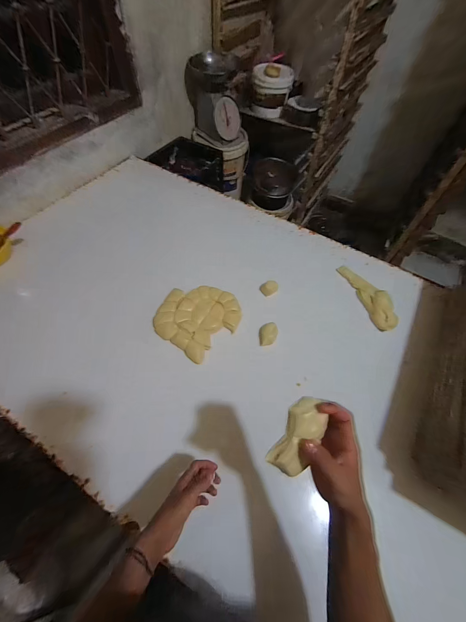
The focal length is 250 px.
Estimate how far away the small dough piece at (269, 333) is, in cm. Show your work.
Edge pixels: (268, 322), (268, 346)
Physical size ≈ 6.6 cm
Size in the image = 346 - 322 = 24 px
Depth = focal length · physical size / size in the image = 250 · 6.6 / 24 = 68.8 cm
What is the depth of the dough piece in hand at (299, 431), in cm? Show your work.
Edge pixels: (318, 399), (282, 473)
Physical size ≈ 10.2 cm
Size in the image = √((318 - 282)² + (473 - 399)²) = 82 px
Depth = focal length · physical size / size in the image = 250 · 10.2 / 82 = 31.1 cm
